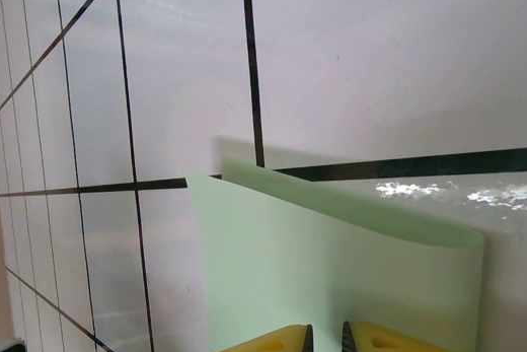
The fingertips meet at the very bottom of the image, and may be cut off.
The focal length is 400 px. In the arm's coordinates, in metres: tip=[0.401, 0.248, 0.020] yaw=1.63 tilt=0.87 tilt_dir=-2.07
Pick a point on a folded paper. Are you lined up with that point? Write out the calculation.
Folded paper: at (331, 283)
Where the gripper would land, going straight down: (349, 335)
Offset right in the image ≈ -0.004 m
Offset up in the image ≈ 0.012 m
Image right, in the arm's axes = (cos(yaw), sin(yaw)) = (cos(1.63), sin(1.63)) = (-0.059, 0.998)
Image up, in the arm's axes = (-sin(yaw), cos(yaw)) = (-0.998, -0.059)
Move = offset right · image right + offset up · image up = -0.004 · (-0.059, 0.998) + 0.012 · (-0.998, -0.059) = (-0.012, -0.005) m
New position = tip + move = (0.401, 0.248) + (-0.012, -0.005) = (0.389, 0.243) m
Length of the move = √((-0.012)² + (-0.005)²) = 0.013 m
Lined up (within 0.02 m)? 0.013 < 0.02, so yes
